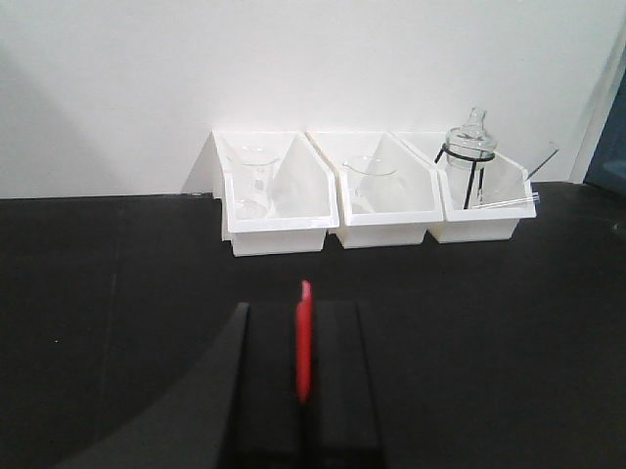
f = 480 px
Prompt: distance camera the spot at pixel x=24, y=187
A. 29.6 inches
B. 47.1 inches
C. 18.6 inches
Response: A.

Prompt: Of the two, the spot at pixel x=407, y=391 and the spot at pixel x=271, y=258, which one is farther back?
A. the spot at pixel x=407, y=391
B. the spot at pixel x=271, y=258
Response: B.

Prompt: What distance separates the spot at pixel x=518, y=280 from the camera?
A. 17.9 inches
B. 26.8 inches
Response: B.

Prompt: ok so the spot at pixel x=260, y=247 and the spot at pixel x=508, y=37, which one is further away from the camera in this shot
A. the spot at pixel x=260, y=247
B. the spot at pixel x=508, y=37
Response: B.

Prompt: Camera distance of the spot at pixel x=86, y=31?
A. 26.6 inches
B. 104.8 inches
C. 42.0 inches
D. 66.3 inches
Response: A.

Prompt: Give me the direct distance from the spot at pixel x=24, y=187 to the spot at pixel x=407, y=391.
A. 15.7 inches
B. 31.7 inches
C. 64.0 inches
D. 7.8 inches
Response: B.

Prompt: If I drew a straight line from the spot at pixel x=271, y=258 to the spot at pixel x=86, y=31, how long would it be?
A. 16.0 inches
B. 24.3 inches
C. 10.6 inches
D. 7.0 inches
Response: A.

Prompt: Distance of the spot at pixel x=260, y=247 relative to the spot at pixel x=508, y=37?
A. 22.7 inches
B. 34.8 inches
Response: A.

